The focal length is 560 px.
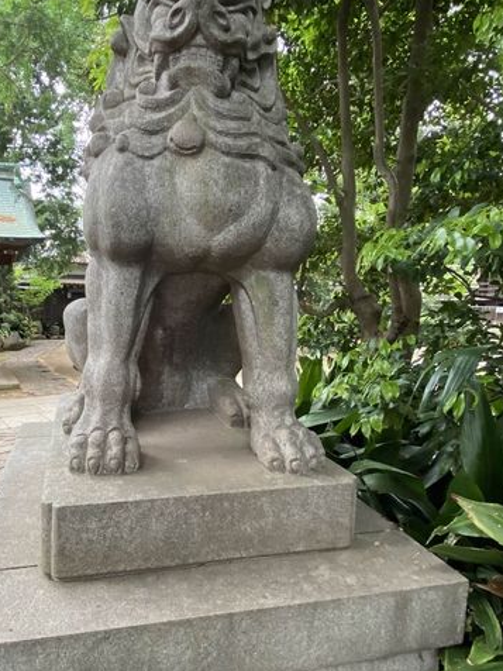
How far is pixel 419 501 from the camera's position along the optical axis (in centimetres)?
203

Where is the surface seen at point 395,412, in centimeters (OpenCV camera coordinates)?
(61, 34, 253)

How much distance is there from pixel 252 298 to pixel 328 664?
95 cm

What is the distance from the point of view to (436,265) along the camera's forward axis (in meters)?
2.37

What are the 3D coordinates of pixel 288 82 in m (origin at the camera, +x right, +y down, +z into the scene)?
(0.26, -1.90, 4.37)

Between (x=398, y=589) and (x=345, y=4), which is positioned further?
(x=345, y=4)

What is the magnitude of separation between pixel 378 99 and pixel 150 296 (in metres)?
2.52

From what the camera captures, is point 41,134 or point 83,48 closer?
point 83,48

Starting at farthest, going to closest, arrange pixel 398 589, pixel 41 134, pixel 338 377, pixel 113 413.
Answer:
1. pixel 41 134
2. pixel 338 377
3. pixel 113 413
4. pixel 398 589

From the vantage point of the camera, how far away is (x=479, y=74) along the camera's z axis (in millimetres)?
4069

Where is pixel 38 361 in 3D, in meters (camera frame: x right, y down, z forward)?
(-5.10, 0.63, 13.02)

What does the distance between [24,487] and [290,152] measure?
4.56 feet

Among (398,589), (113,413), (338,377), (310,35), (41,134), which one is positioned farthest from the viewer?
(41,134)

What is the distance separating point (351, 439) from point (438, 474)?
641 millimetres

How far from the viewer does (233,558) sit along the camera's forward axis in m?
1.40

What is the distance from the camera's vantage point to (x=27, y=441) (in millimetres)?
2409

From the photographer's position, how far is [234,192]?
1.53m

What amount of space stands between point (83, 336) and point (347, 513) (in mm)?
1078

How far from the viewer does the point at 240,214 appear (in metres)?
1.54

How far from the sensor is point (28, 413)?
22.5ft

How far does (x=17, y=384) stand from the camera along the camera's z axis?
9388 millimetres

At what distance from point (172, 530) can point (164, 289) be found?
0.76 meters

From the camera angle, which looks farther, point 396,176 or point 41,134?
point 41,134
